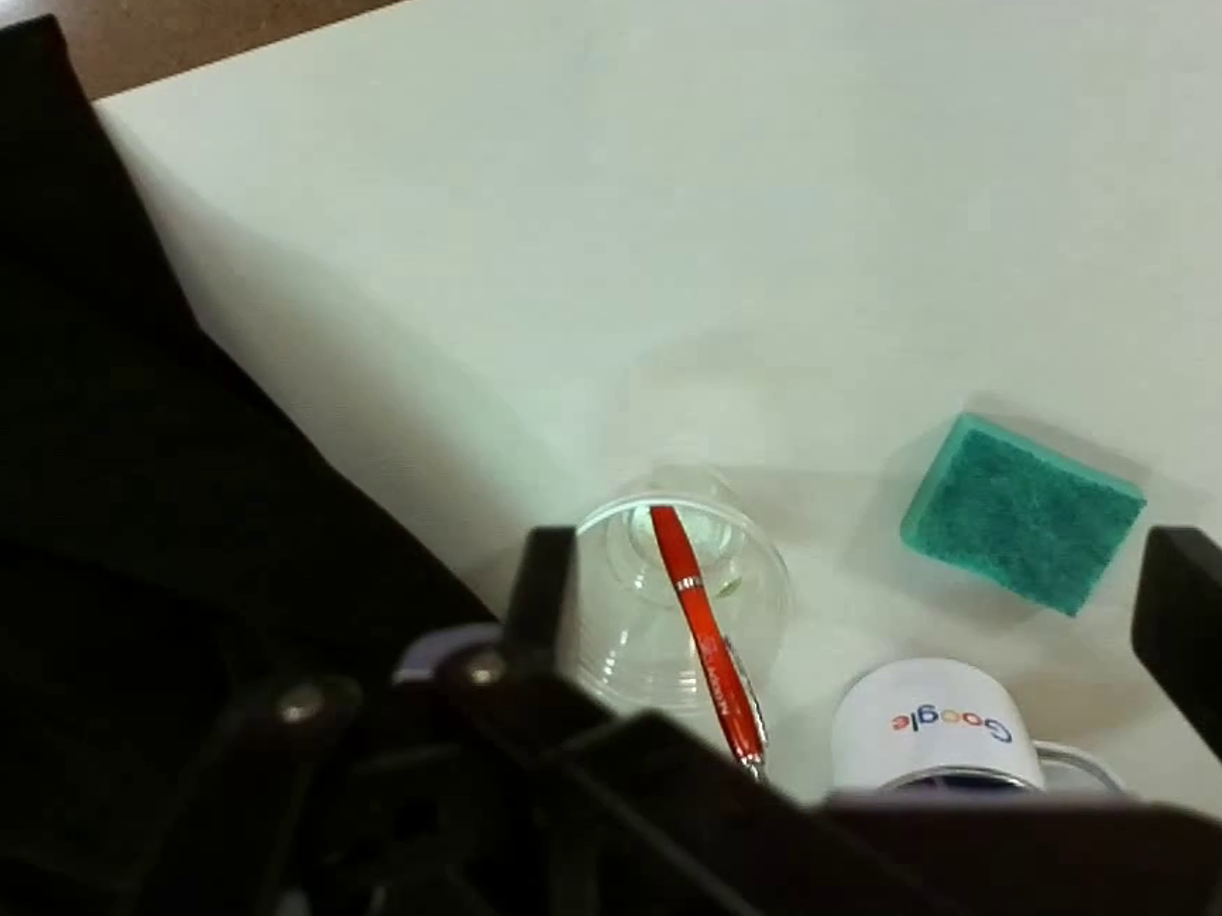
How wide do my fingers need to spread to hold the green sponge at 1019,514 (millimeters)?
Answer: Approx. 82 mm
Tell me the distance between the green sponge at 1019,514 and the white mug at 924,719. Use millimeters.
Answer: Approx. 93 mm
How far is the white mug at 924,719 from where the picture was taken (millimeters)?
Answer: Approx. 430 mm
